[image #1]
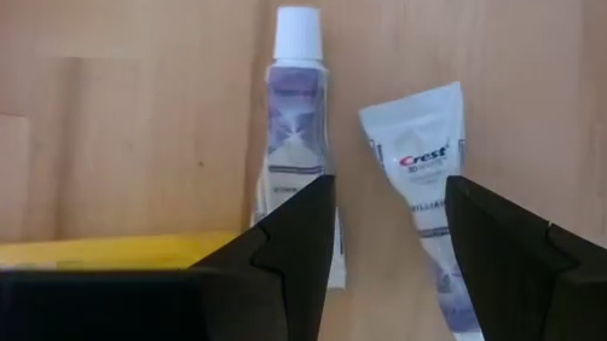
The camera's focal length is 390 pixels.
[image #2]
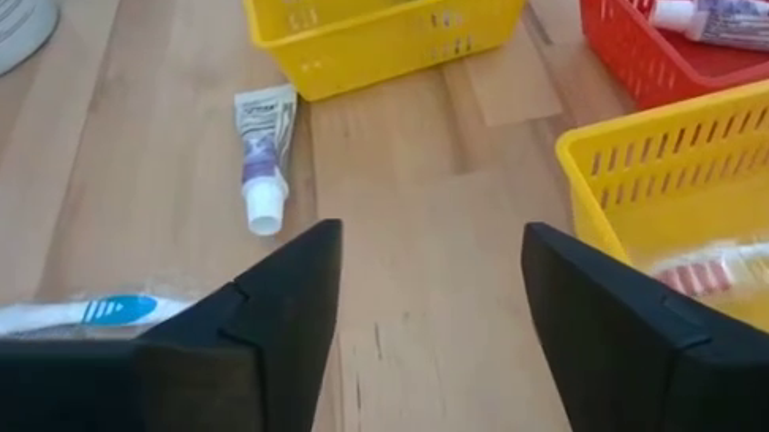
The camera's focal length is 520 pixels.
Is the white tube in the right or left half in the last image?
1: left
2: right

1

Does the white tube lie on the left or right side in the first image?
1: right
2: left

1

